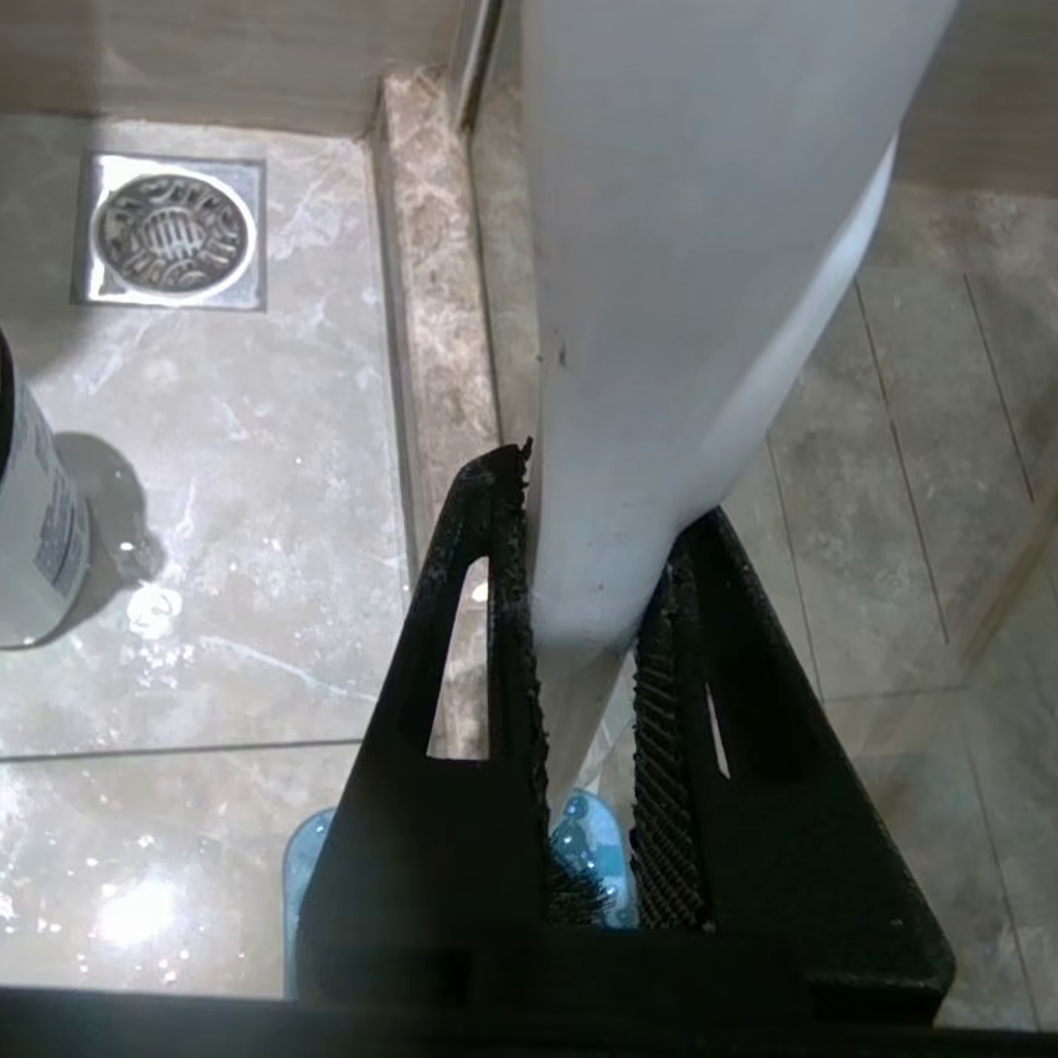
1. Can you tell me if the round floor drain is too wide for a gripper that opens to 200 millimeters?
No.
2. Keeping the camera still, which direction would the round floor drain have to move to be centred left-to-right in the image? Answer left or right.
right
